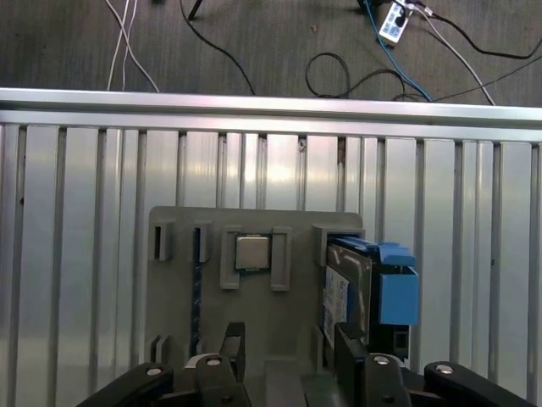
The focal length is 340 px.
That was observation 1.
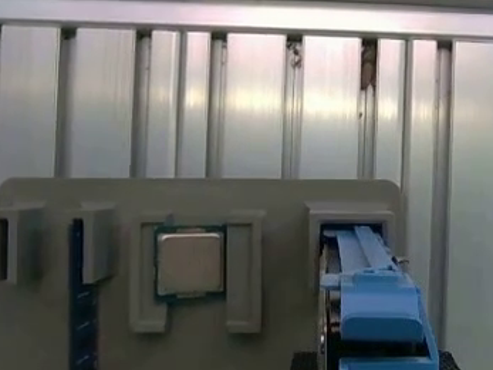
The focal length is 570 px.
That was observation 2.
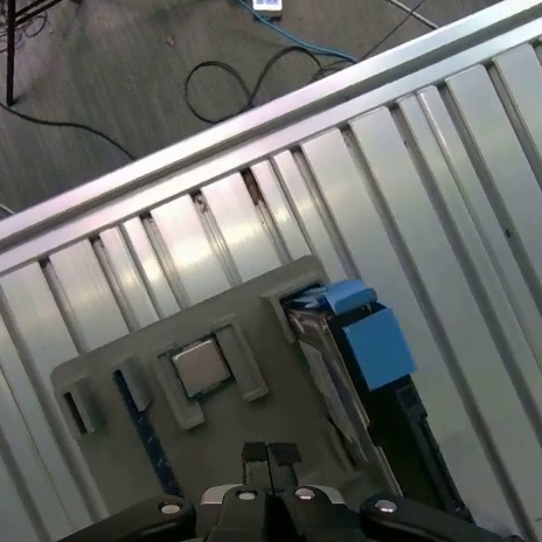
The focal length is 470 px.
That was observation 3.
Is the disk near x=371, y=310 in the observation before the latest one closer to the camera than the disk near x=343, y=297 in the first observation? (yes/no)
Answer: yes
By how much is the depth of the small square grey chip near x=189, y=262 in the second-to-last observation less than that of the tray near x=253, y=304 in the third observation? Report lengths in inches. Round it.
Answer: 2 inches
